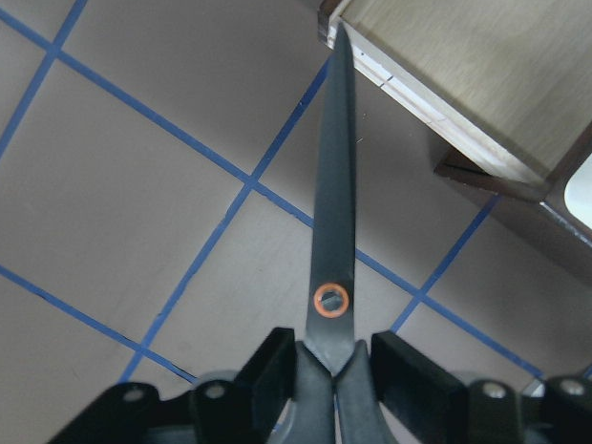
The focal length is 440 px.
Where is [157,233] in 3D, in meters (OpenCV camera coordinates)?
(-0.153, 0.013, 0.488)

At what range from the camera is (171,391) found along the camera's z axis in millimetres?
523

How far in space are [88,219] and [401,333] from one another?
379mm

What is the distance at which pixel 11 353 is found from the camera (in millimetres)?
507

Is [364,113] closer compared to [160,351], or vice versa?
[364,113]

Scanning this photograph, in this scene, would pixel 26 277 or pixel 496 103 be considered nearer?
pixel 496 103

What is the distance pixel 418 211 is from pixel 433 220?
2.0cm

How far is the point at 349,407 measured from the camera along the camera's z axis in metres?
0.12

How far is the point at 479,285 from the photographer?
51.8 cm

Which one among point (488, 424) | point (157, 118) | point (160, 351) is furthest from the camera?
point (160, 351)

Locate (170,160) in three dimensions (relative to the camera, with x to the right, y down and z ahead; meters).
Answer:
(-0.135, -0.066, 0.475)

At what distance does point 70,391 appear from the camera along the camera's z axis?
517 mm

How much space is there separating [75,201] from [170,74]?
17.1 cm

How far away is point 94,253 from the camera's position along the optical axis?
48.8 centimetres

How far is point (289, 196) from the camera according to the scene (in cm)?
48.8

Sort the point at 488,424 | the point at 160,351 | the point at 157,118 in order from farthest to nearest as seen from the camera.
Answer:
1. the point at 160,351
2. the point at 157,118
3. the point at 488,424

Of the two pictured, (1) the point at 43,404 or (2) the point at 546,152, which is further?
(1) the point at 43,404

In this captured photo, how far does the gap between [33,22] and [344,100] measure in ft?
1.44

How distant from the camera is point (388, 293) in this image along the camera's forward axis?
515 mm

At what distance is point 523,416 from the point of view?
97mm

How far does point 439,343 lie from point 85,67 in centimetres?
49.9

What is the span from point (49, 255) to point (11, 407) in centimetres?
19.5

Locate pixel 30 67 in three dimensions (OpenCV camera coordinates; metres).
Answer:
(-0.272, -0.158, 0.450)
